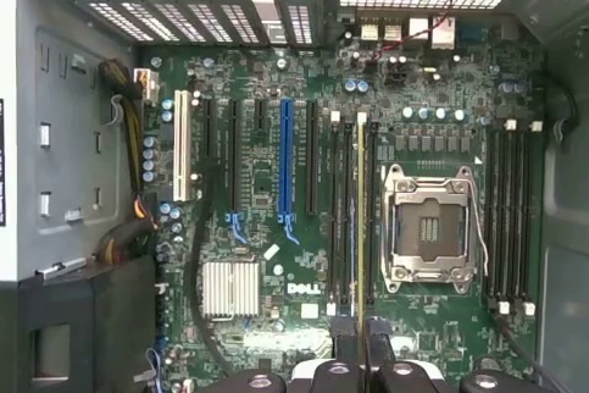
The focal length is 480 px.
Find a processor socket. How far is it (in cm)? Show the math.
Position in the image: (428, 223)
Endpoints: (429, 177), (429, 282)
Apparent span = 282 − 177 = 105 px
Real span ≈ 8.4 cm
Distance from the camera = focal length × real span ÷ apparent span = 480 × 8.4 ÷ 105 = 38.4 cm
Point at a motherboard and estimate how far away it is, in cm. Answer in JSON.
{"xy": [323, 169], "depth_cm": 38.5}
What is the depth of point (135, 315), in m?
0.33
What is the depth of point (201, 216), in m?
0.38
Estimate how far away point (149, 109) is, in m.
0.38
